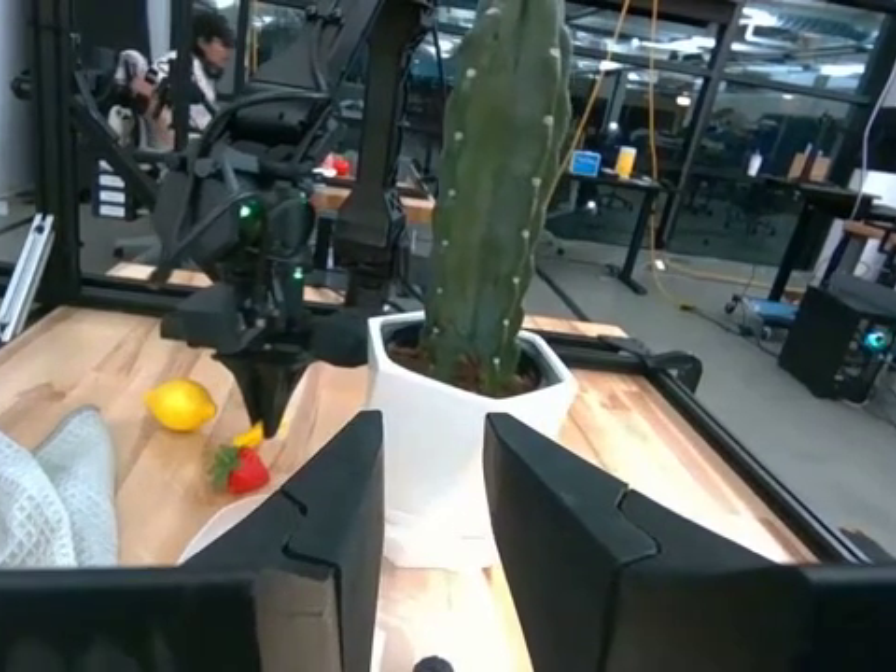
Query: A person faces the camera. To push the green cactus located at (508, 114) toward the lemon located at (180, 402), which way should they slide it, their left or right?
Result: Right.
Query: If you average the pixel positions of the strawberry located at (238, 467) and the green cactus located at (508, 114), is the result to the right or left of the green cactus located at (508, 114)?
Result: Left.
